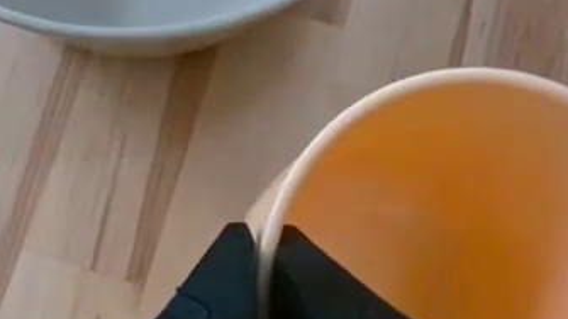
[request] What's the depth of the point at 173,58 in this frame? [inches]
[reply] 8.0 in
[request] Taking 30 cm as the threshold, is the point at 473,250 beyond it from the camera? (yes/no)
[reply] no
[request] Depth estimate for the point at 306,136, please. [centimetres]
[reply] 20.3 cm
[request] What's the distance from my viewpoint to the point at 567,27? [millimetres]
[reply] 232 mm
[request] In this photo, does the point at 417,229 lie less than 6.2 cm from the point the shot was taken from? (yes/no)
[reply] no
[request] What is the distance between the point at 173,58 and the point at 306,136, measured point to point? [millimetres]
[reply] 57 mm
